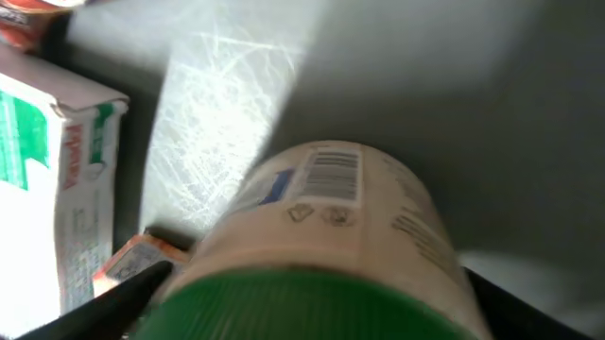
From the camera's perspective, if the gripper moves sideways to knock the orange packet located at (132, 260) aside, is the gripper side closest to the orange packet located at (132, 260) its right or left? left
Suppose the image is cut down the middle and the two halves trade places. Would the part of the white-and-green carton located at (57, 179) then sit in the right-hand half? yes
